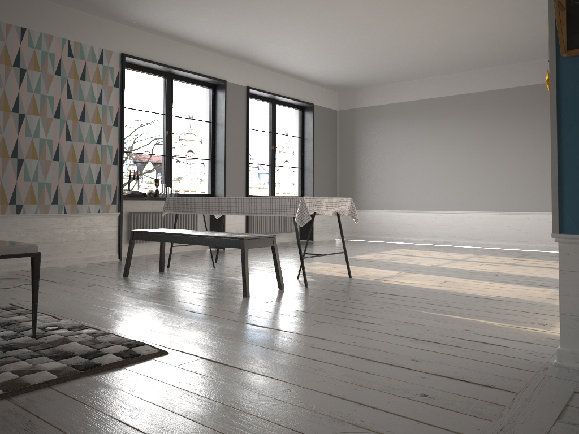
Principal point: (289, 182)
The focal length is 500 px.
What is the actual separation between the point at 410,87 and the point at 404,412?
817 cm

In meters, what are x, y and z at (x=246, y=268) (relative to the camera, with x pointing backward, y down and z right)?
(-3.91, 0.67, -0.33)

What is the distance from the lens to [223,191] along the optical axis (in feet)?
25.2

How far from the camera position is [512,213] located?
806cm

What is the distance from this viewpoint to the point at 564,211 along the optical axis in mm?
2280

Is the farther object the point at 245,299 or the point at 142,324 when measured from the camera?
the point at 245,299

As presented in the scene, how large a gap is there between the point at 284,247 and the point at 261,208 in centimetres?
372

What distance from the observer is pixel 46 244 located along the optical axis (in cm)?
557

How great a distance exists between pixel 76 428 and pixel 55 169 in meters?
4.62

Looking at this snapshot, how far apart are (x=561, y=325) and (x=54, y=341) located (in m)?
2.44

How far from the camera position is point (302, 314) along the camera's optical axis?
10.8 feet

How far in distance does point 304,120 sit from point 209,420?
27.0ft

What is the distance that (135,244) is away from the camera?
22.3 feet

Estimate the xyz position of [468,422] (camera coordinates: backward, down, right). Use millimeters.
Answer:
(-1664, 799, 595)

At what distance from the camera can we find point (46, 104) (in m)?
5.61

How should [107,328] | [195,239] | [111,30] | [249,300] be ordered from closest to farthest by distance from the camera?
[107,328]
[249,300]
[195,239]
[111,30]

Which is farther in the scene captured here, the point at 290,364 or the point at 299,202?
the point at 299,202

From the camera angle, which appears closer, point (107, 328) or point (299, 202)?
point (107, 328)

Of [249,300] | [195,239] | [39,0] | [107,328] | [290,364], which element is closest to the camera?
[290,364]

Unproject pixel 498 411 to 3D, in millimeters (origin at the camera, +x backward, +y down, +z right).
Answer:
(-1757, 804, 736)

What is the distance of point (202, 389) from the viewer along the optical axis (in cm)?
195

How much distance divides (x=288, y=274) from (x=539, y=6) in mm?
4189

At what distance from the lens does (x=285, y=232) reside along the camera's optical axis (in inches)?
362
